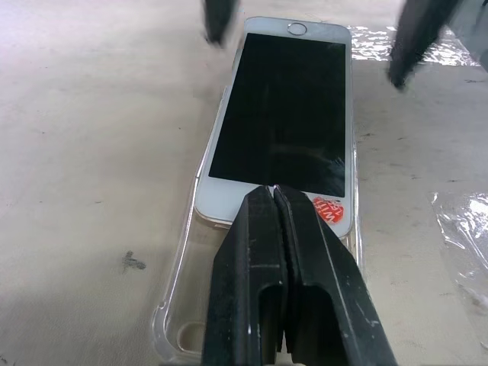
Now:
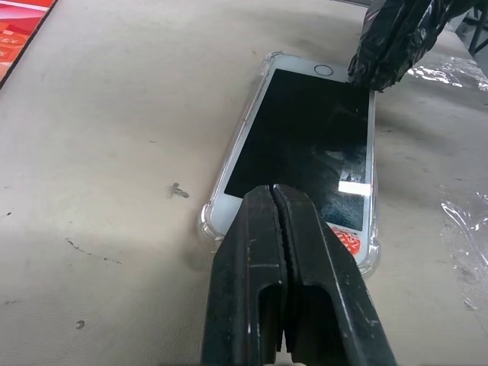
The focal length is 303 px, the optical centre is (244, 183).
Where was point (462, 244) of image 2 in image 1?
[467, 264]
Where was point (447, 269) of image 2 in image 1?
[455, 301]
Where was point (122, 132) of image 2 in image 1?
[60, 195]
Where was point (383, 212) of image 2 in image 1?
[374, 242]
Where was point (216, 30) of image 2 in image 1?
[160, 44]
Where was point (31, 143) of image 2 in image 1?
out of view
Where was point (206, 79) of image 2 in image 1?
[154, 108]
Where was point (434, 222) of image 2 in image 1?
[432, 242]
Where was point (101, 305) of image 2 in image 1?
out of view
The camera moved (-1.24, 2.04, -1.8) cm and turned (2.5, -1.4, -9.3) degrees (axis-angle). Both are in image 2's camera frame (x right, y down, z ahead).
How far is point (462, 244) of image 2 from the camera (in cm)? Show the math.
Match in image 1: (467, 264)
Lens distortion: small
Without the rotation = (467, 264) rotated by (-2.5, 1.4, 9.3) degrees = (464, 317)
Disparity in y = 317 - 244 = 73 px
Pixels from centre = 317 - 183 = 134 px
Depth = (focal length * move down - pixels from centre * move ahead) / disparity = (303 * 2.04 - 134 * (-1.8)) / 73 = (618.12 - (-241.2)) / 73 = 859.32 / 73 = 11.8 cm
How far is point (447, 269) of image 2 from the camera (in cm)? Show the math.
Match in image 1: (455, 301)
Lens distortion: small
Without the rotation = (455, 301) rotated by (-2.5, 1.4, 9.3) degrees = (447, 353)
Disparity in y = 353 - 269 = 84 px
Pixels from centre = 353 - 183 = 170 px
Depth = (focal length * move down - pixels from centre * move ahead) / disparity = (303 * 2.04 - 170 * (-1.8)) / 84 = (618.12 - (-306)) / 84 = 924.12 / 84 = 11.0 cm
